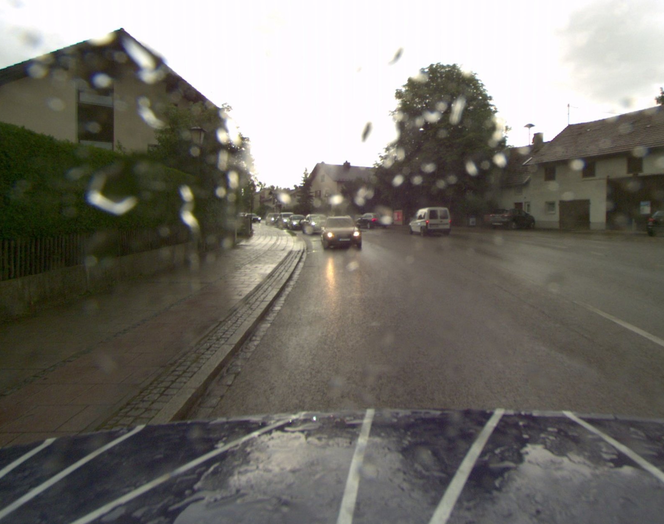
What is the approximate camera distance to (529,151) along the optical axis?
34.1 m

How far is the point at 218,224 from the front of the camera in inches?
605

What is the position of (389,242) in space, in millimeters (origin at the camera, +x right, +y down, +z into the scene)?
(3259, -1127, 20647)

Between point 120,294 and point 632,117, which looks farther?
point 632,117

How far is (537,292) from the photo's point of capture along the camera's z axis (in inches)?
288

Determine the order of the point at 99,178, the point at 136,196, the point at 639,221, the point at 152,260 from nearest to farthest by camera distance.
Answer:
the point at 99,178, the point at 136,196, the point at 152,260, the point at 639,221

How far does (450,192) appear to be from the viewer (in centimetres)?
2991

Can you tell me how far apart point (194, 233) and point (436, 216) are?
13247mm

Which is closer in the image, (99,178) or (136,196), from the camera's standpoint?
(99,178)

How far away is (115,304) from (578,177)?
29595 mm

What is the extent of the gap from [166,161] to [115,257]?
5.89m

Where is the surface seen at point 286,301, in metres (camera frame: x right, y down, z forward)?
(-0.82, 0.73, 7.62)

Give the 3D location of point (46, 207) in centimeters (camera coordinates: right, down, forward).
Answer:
(-429, -87, 627)

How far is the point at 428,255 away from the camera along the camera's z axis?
14055 millimetres

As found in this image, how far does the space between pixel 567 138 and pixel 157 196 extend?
3210 centimetres

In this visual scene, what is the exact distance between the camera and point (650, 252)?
1227 cm

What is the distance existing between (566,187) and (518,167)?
6.64m

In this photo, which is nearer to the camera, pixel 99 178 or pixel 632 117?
pixel 99 178

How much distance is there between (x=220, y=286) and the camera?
8.61 metres

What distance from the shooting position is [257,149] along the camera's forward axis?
55.1ft

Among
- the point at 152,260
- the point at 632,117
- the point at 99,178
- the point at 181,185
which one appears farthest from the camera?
the point at 632,117

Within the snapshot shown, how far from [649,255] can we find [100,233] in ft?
50.2

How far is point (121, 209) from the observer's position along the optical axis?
8291 mm
